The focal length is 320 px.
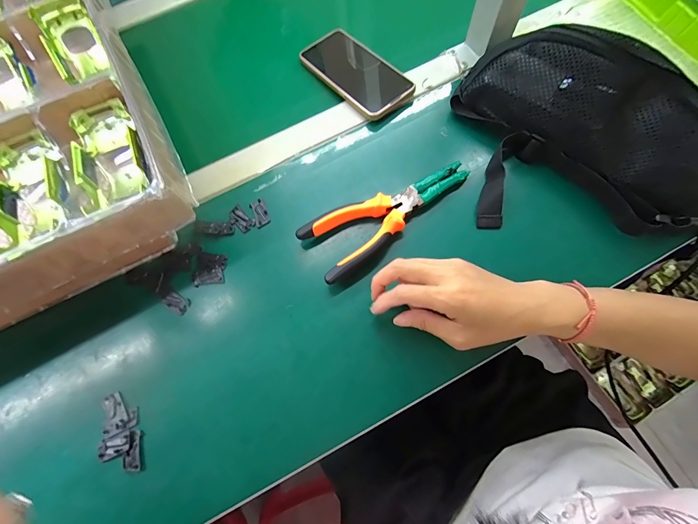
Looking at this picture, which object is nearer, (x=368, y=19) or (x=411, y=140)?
(x=411, y=140)

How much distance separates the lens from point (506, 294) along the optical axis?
27.0cm

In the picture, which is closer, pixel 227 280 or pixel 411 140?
pixel 227 280

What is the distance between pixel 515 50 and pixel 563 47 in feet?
0.142

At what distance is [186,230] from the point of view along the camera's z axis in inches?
14.29

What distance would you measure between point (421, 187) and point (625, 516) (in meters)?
0.315

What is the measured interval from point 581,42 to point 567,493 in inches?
17.83

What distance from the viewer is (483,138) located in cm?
38.0

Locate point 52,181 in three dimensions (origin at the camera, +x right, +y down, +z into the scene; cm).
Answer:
(-26.5, -7.2, 28.8)

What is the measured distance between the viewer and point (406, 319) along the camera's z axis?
301 millimetres

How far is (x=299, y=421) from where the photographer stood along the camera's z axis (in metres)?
0.308

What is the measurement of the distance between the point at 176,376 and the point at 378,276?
22.3cm

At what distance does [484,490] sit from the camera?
1.227 ft

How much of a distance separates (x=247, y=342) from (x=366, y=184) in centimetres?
21.8

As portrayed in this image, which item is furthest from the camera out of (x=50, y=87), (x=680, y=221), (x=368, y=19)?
(x=368, y=19)

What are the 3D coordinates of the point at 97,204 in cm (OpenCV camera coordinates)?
(-22.6, -5.1, 28.9)

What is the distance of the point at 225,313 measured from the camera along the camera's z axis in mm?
333

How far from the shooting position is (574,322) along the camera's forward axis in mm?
270

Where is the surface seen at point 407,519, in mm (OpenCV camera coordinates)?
(69, 301, 377)

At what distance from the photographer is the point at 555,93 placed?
0.330 m

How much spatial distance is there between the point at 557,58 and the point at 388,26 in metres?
0.350

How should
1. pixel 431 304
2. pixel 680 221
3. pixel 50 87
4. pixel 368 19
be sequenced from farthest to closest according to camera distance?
pixel 368 19
pixel 50 87
pixel 680 221
pixel 431 304
